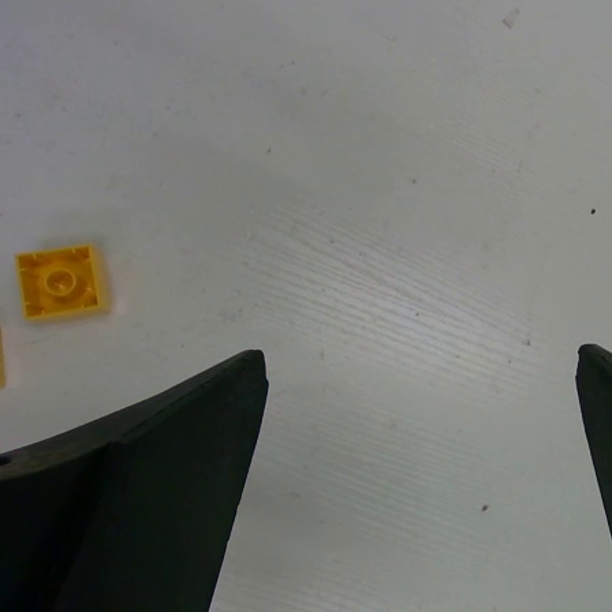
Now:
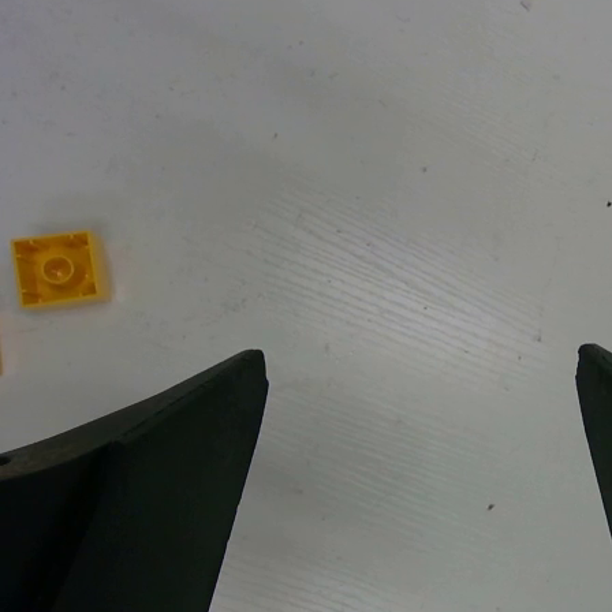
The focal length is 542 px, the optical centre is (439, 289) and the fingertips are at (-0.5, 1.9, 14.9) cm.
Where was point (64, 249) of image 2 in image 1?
[66, 262]
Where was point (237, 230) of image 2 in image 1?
[233, 242]
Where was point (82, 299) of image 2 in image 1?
[84, 311]
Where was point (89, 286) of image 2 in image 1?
[91, 298]
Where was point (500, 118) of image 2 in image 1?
[486, 130]
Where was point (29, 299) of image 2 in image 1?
[32, 311]
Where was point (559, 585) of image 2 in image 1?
[555, 585]
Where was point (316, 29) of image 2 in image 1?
[306, 49]
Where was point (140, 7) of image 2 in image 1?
[137, 31]
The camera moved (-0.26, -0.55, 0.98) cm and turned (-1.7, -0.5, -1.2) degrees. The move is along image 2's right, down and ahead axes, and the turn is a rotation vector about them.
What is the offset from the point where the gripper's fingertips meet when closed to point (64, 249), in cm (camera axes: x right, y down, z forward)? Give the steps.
Same point in image 1: (66, 262)
Lens distortion: small, but the shift is too small to rely on once the turn is undone
Depth by eye ≈ 24.9 cm
Right of the camera ≈ -17.5 cm
Down from the camera ≈ -1.9 cm
From the fingertips = (right, down, depth) − fingertips = (-17.5, -1.9, 24.9) − (-0.5, 1.9, 14.9) = (-17.0, -3.8, 10.0) cm
Between the fingers? no
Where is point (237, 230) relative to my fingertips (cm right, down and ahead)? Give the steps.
Same point in image 1: (233, 242)
Lens distortion: small
Corrected for the turn = (233, 242) rotated by (1.7, 0.5, 1.2) degrees = (239, 222)
Parallax in y = 222 − 230 = -8 px, too small to triangulate
Depth by eye ≈ 28.8 cm
Right of the camera = (x − centre x) × depth ÷ focal length = (237 − 439) × 28.8 ÷ 542 = -10.7 cm
Down from the camera = (y − centre y) × depth ÷ focal length = (230 − 289) × 28.8 ÷ 542 = -3.1 cm
From the fingertips = (right, down, depth) − fingertips = (-10.7, -3.1, 28.8) − (-0.5, 1.9, 14.9) = (-10.2, -5.0, 13.9) cm
Between the fingers? no
